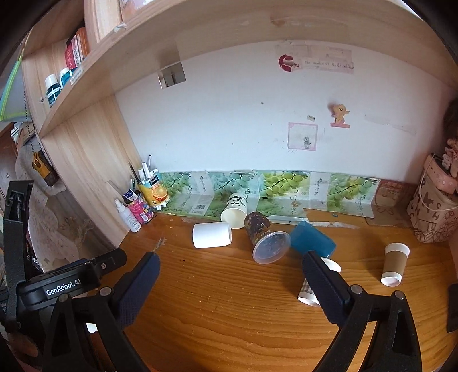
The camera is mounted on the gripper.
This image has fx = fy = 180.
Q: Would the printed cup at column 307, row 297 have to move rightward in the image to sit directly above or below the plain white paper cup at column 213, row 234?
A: no
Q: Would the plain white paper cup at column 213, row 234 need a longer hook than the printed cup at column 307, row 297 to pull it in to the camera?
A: yes
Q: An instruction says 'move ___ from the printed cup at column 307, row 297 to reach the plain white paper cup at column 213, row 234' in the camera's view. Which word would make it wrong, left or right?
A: right
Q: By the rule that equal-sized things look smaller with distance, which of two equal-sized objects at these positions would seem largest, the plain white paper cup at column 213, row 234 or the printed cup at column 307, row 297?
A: the printed cup
